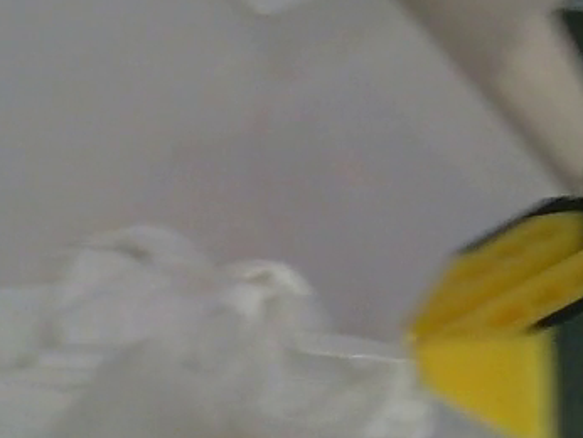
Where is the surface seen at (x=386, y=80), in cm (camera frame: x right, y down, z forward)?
(8.1, -11.9, 57.2)

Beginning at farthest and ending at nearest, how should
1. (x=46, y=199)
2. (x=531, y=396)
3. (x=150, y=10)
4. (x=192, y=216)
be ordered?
(x=150, y=10) > (x=192, y=216) > (x=46, y=199) > (x=531, y=396)

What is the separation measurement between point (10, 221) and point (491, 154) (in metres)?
0.42

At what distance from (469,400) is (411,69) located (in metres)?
0.47

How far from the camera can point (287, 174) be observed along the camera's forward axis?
45.8cm

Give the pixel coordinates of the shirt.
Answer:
[248, 395]

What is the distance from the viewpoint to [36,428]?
0.30 meters

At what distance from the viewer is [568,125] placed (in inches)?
26.74

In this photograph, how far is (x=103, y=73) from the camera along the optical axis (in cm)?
41.6

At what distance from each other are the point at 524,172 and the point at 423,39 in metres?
0.16

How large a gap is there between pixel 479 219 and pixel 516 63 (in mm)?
217

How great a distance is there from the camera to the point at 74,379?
31.5cm

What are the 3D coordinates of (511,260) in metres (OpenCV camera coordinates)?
(0.065, 0.012, 0.195)

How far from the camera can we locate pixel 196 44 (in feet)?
1.54

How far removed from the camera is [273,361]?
14.86 inches

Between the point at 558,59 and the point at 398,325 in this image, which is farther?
the point at 558,59

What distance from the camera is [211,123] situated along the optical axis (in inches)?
17.45

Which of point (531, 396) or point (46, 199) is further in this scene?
point (46, 199)
